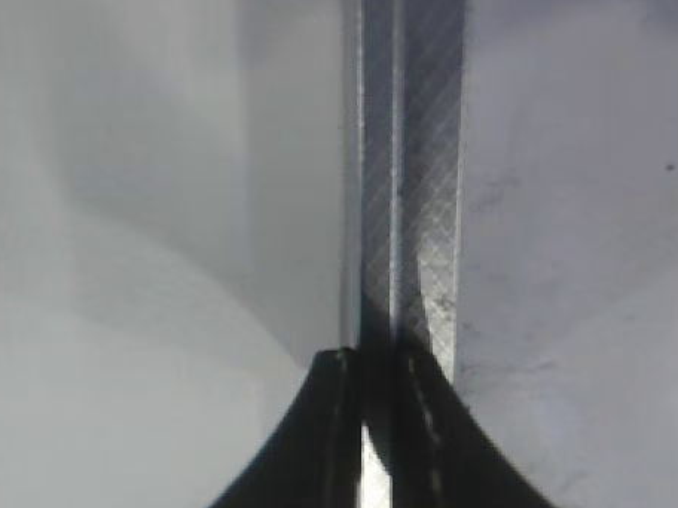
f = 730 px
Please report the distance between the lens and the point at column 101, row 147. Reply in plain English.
Roughly 98 millimetres.

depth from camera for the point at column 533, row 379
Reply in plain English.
It's 112 millimetres away.

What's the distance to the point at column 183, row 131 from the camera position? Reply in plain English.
The point at column 183, row 131 sits about 98 millimetres away.

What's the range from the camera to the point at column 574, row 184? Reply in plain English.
I'd say 100 millimetres.

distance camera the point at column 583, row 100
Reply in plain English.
That's 96 millimetres.

